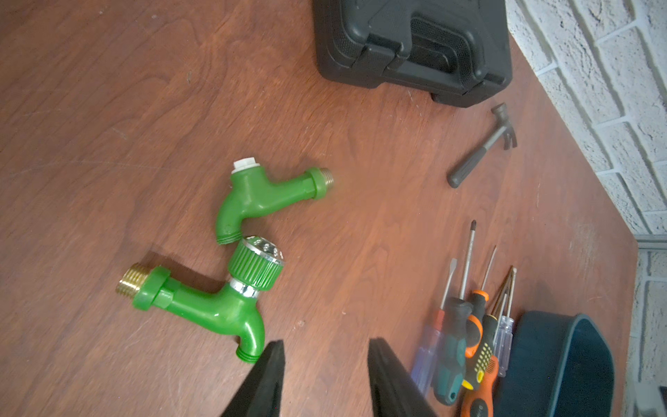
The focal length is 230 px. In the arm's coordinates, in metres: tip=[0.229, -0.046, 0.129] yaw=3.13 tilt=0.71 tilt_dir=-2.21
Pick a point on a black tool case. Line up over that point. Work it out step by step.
Black tool case: at (431, 45)
Spot straight below the gripper: (275, 290)
Error right in the image ≈ 0.158 m
Error up in the image ≈ 0.226 m
Image right, in the arm's axes = (cos(yaw), sin(yaw)) = (cos(3.13), sin(3.13)) = (-1.000, 0.012)
Image up, in the arm's axes = (-sin(yaw), cos(yaw)) = (-0.012, -1.000)
Move = error right · image right + error up · image up = 0.158 · (-1.000, 0.012) + 0.226 · (-0.012, -1.000) = (-0.161, -0.224) m
Target = tip + move = (0.229, -0.046) + (-0.161, -0.224) = (0.068, -0.270) m
Length of the move = √((-0.161)² + (-0.224)²) = 0.276 m
Lined up before the move (within 0.02 m)? 0.276 ≥ 0.02, so no
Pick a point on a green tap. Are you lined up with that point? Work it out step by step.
Green tap: at (258, 197)
Spot straight below the gripper: (275, 290)
Error right in the image ≈ -0.014 m
Error up in the image ≈ 0.068 m
Image right, in the arm's axes = (cos(yaw), sin(yaw)) = (cos(3.13), sin(3.13)) = (-1.000, 0.012)
Image up, in the arm's axes = (-sin(yaw), cos(yaw)) = (-0.012, -1.000)
Move = error right · image right + error up · image up = -0.014 · (-1.000, 0.012) + 0.068 · (-0.012, -1.000) = (0.013, -0.068) m
Target = tip + move = (0.229, -0.046) + (0.013, -0.068) = (0.242, -0.114) m
Length of the move = √(0.013² + (-0.068)²) = 0.069 m
Lined up (within 0.02 m)? 0.069 ≥ 0.02, so no
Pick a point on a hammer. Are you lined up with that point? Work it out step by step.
Hammer: at (464, 168)
Spot straight below the gripper: (275, 290)
Error right in the image ≈ 0.256 m
Error up in the image ≈ 0.120 m
Image right, in the arm's axes = (cos(yaw), sin(yaw)) = (cos(3.13), sin(3.13)) = (-1.000, 0.012)
Image up, in the arm's axes = (-sin(yaw), cos(yaw)) = (-0.012, -1.000)
Move = error right · image right + error up · image up = 0.256 · (-1.000, 0.012) + 0.120 · (-0.012, -1.000) = (-0.257, -0.117) m
Target = tip + move = (0.229, -0.046) + (-0.257, -0.117) = (-0.028, -0.163) m
Length of the move = √((-0.257)² + (-0.117)²) = 0.282 m
Lined up (within 0.02 m)? 0.282 ≥ 0.02, so no
